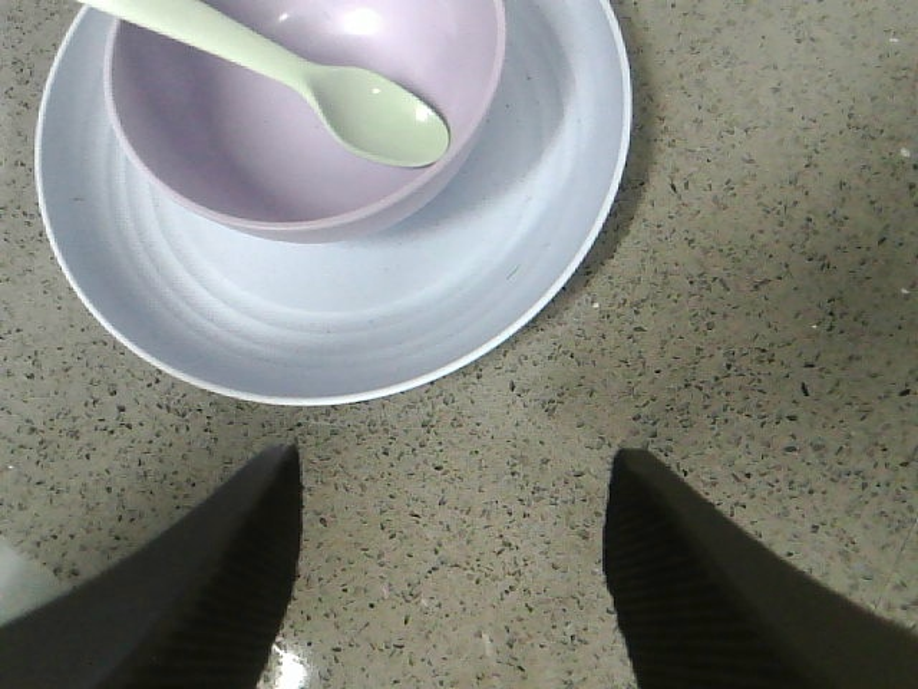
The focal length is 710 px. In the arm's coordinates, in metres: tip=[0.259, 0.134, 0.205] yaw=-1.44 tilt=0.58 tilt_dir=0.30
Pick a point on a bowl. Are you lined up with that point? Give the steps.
Bowl: pixel (224, 137)
Going straight down, the gripper lands at: (490, 480)
Offset right in the picture: about -0.102 m
Offset up in the picture: about 0.125 m
Picture right, in the arm's axes = (cos(yaw), sin(yaw)) = (cos(-1.44), sin(-1.44)) = (0.130, -0.991)
Picture up, in the arm's axes = (-sin(yaw), cos(yaw)) = (0.991, 0.130)
Move = offset right * picture right + offset up * picture up = -0.102 * (0.130, -0.991) + 0.125 * (0.991, 0.130) = (0.111, 0.117) m
Goal = tip + move = (0.259, 0.134) + (0.111, 0.117) = (0.370, 0.251) m
Length of the move = sqrt(0.111^2 + 0.117^2) = 0.161 m
Lined up (within 0.02 m)? 0.161 >= 0.02, so no
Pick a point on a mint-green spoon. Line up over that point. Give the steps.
Mint-green spoon: pixel (377, 121)
Going straight down, the gripper lands at: (490, 480)
Offset right in the picture: about -0.043 m
Offset up in the picture: about 0.133 m
Picture right, in the arm's axes = (cos(yaw), sin(yaw)) = (cos(-1.44), sin(-1.44)) = (0.130, -0.991)
Picture up, in the arm's axes = (-sin(yaw), cos(yaw)) = (0.991, 0.130)
Move = offset right * picture right + offset up * picture up = -0.043 * (0.130, -0.991) + 0.133 * (0.991, 0.130) = (0.126, 0.060) m
Goal = tip + move = (0.259, 0.134) + (0.126, 0.060) = (0.385, 0.194) m
Length of the move = sqrt(0.126^2 + 0.060^2) = 0.140 m
Lined up already (within 0.02 m)? 0.140 >= 0.02, so no
